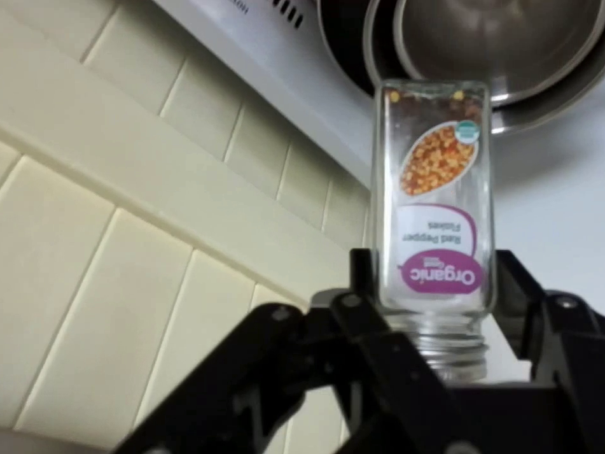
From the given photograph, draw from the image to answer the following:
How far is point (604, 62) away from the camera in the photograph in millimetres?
383

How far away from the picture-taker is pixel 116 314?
0.403m

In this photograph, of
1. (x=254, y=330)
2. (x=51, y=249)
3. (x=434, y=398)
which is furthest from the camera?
(x=51, y=249)

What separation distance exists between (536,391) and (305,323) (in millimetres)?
57

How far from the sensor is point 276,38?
0.506 metres

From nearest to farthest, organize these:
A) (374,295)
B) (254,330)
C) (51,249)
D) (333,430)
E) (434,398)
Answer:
1. (434,398)
2. (254,330)
3. (374,295)
4. (51,249)
5. (333,430)

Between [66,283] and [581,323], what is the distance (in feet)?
1.225

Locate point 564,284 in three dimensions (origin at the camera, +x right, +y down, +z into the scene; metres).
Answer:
(0.313, 0.068, 0.533)

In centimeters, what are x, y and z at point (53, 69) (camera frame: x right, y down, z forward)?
(-21.1, -13.4, 41.7)

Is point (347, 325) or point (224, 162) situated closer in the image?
point (347, 325)

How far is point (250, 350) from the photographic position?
0.345 feet

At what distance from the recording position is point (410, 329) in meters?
0.148

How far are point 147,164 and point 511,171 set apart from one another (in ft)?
1.544

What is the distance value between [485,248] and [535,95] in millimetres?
365

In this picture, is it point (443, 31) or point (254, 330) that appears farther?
point (443, 31)

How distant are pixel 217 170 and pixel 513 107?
315 mm

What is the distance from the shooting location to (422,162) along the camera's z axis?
0.513 feet

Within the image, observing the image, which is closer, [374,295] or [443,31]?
[374,295]

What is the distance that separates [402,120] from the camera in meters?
0.160

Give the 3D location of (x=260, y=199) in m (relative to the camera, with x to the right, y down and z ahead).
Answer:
(-0.048, -0.032, 0.547)

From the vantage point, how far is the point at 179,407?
8.9 centimetres

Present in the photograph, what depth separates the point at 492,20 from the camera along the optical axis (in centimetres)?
44.6

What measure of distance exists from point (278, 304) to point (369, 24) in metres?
0.370
